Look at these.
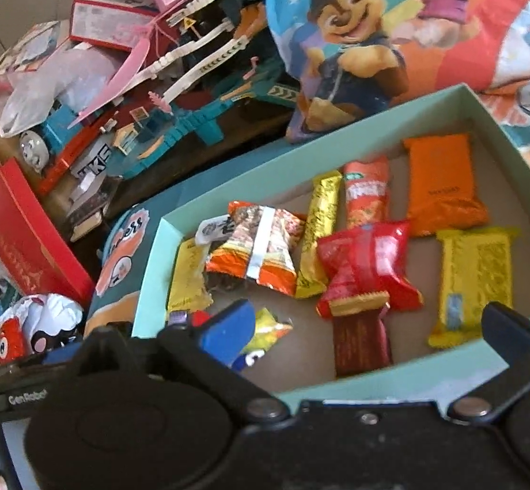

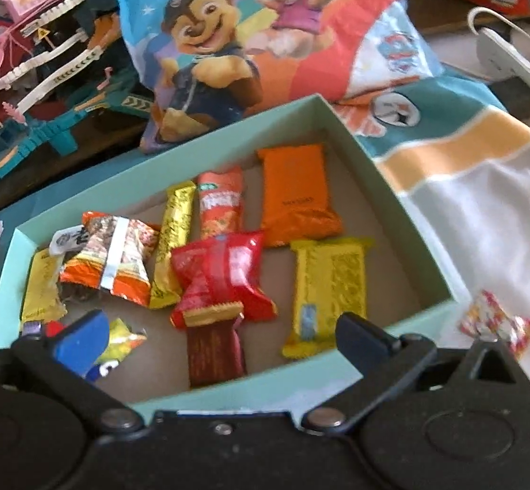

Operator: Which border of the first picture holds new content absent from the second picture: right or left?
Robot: left
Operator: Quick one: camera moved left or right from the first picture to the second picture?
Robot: right
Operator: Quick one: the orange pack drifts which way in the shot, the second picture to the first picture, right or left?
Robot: right
